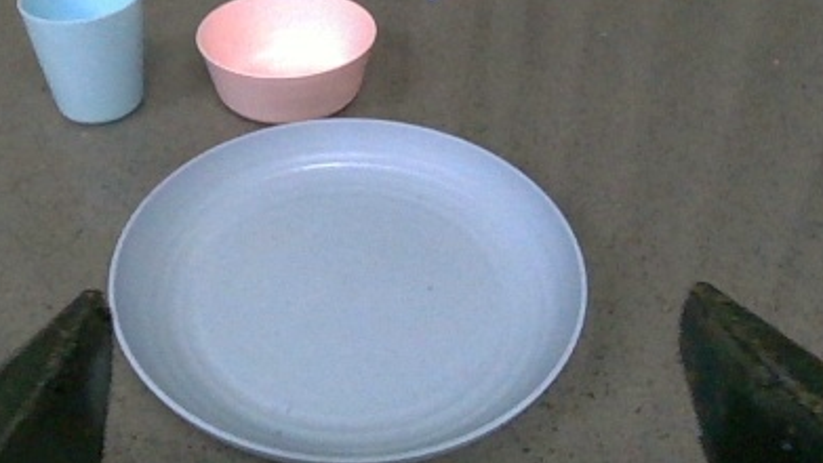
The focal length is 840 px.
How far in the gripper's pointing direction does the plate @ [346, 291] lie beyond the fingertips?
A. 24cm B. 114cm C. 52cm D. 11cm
A.
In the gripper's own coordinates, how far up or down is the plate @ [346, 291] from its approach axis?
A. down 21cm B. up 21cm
A.
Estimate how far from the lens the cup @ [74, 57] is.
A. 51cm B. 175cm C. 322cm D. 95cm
A.
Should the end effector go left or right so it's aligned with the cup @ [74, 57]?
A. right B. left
B.
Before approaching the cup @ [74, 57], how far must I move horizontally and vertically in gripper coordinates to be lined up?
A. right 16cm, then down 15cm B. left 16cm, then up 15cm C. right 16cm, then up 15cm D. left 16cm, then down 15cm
D.
